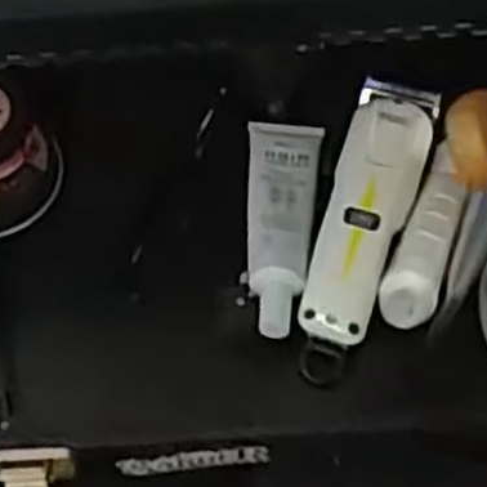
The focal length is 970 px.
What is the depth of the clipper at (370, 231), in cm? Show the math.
Endpoints: (405, 86), (314, 385)
Actual size ≈ 17.2 cm
Size in pixels = √((405 - 314)² + (385 - 86)²) = 313 px
Distance from the camera = focal length · actual size / size in pixels = 970 · 17.2 / 313 = 53.3 cm
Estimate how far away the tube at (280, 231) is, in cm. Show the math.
Endpoints: (285, 124), (279, 341)
Actual size ≈ 12.2 cm
Size in pixels = √((285 - 279)² + (341 - 124)²) = 217 px
Distance from the camera = focal length · actual size / size in pixels = 970 · 12.2 / 217 = 54.5 cm
